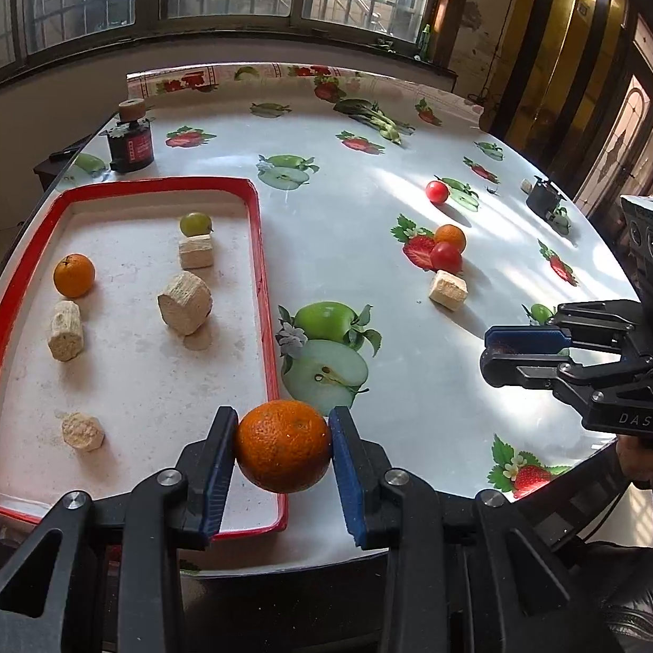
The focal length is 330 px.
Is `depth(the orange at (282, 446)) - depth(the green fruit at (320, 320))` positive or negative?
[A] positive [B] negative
B
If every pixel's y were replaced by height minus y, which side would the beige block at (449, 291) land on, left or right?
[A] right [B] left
A
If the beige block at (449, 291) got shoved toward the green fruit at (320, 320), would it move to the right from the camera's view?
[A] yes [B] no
B
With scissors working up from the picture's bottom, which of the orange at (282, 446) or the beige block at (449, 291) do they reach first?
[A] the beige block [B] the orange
B
